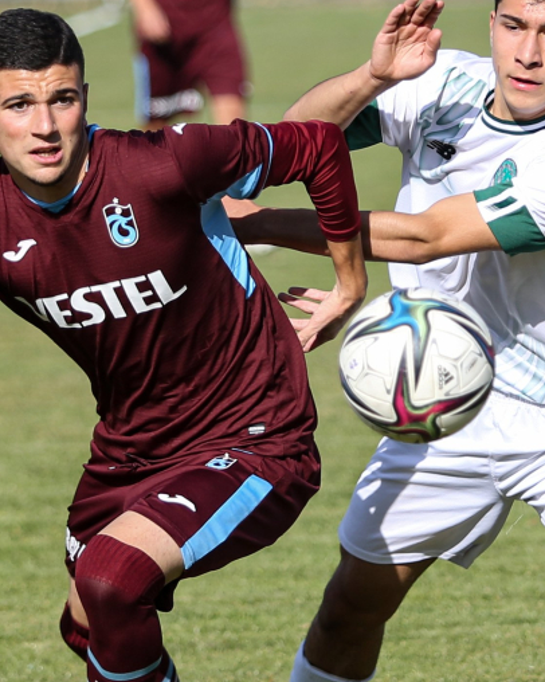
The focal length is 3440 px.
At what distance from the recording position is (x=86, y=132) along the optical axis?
8010mm

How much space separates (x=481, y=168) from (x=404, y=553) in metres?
0.99

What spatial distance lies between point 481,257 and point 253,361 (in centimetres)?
73

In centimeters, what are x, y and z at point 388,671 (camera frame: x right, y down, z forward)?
(37, 104, 1085)

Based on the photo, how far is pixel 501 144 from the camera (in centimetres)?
855

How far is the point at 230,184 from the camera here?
800 centimetres

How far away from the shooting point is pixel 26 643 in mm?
11438

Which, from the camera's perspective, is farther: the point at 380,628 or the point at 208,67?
the point at 208,67

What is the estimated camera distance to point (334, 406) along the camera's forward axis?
1756 centimetres

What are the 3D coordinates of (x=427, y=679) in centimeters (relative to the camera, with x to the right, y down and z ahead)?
(48, 105, 1066)

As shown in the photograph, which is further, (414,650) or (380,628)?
(414,650)

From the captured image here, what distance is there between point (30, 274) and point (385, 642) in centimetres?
377

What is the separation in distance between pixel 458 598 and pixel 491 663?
1.38 meters

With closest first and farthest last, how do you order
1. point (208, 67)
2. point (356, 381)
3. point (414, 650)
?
1. point (356, 381)
2. point (414, 650)
3. point (208, 67)

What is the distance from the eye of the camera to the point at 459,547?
887cm

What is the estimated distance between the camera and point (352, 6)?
6683cm

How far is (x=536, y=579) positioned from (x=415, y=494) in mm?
3841

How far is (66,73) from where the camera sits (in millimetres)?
7757

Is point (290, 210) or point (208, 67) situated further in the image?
point (208, 67)

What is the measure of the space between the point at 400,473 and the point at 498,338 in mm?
425

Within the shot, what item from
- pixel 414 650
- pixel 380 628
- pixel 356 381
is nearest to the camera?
pixel 356 381

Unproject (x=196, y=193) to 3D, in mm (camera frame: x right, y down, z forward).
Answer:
(-175, -340, 7967)

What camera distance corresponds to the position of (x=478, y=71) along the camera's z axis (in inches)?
346
